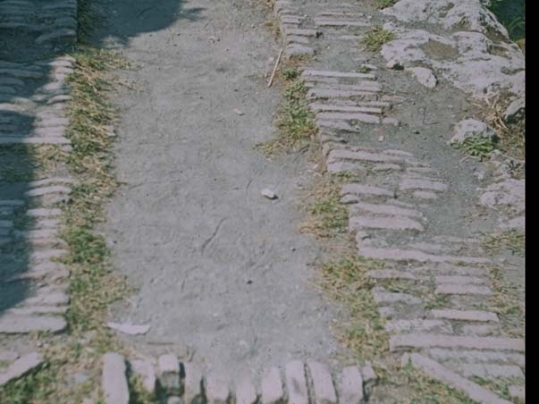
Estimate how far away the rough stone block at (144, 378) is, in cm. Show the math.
Endpoints: (141, 359), (149, 393)
Physical size ≈ 13.1 cm
Size in pixels = √((149 − 141)² + (393 − 359)²) = 35 px
Focal length ≈ 870 px
Depth = focal length × physical size / size in pixels = 870 × 13.1 / 35 = 325.6 cm
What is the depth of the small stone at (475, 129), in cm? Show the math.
Endpoints: (450, 139), (495, 133)
Physical size ≈ 25.5 cm
Size in pixels = √((495 − 450)² + (139 − 133)²) = 45 px
Depth = focal length × physical size / size in pixels = 870 × 25.5 / 45 = 493.0 cm
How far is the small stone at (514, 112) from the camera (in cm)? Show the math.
Endpoints: (514, 99), (514, 122)
Physical size ≈ 13.7 cm
Size in pixels = 122 − 99 = 23 px
Depth = focal length × physical size / size in pixels = 870 × 13.7 / 23 = 518.2 cm
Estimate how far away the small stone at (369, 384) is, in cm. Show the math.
Endpoints: (364, 364), (368, 398)
Physical size ≈ 13.2 cm
Size in pixels = √((368 − 364)² + (398 − 364)²) = 34 px
Depth = focal length × physical size / size in pixels = 870 × 13.2 / 34 = 337.8 cm
